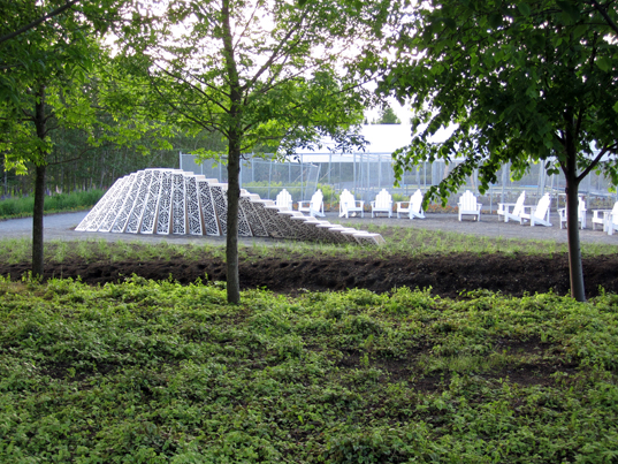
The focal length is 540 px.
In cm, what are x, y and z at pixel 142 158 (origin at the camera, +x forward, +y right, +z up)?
(3933, -1234, 545)

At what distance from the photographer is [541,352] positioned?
493cm

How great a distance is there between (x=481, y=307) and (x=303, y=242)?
21.3ft

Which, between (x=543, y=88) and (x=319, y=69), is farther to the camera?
(x=319, y=69)

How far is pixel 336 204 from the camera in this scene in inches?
982

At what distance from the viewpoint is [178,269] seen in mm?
8747

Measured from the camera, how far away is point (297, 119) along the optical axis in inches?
222

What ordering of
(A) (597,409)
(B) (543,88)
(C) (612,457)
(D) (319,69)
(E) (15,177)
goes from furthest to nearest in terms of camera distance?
(E) (15,177), (D) (319,69), (B) (543,88), (A) (597,409), (C) (612,457)

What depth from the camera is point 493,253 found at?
8.77 meters

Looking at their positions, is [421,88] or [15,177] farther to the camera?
[15,177]

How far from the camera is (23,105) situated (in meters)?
6.13

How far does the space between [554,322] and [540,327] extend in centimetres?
26

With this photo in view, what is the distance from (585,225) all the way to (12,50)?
16815 millimetres

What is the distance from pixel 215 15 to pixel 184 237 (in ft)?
28.9

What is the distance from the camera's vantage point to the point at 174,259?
9598 millimetres

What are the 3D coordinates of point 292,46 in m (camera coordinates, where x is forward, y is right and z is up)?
(5.82, -0.18, 2.02)

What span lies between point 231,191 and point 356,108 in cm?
175

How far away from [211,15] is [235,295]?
10.5 feet

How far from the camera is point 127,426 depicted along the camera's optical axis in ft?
10.4

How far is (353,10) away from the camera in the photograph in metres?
5.51

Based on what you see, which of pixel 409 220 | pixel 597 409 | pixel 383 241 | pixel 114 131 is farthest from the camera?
pixel 409 220

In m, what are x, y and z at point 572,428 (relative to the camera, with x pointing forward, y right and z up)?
(3.34, 1.61, -1.21)

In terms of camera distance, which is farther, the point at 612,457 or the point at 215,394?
the point at 215,394
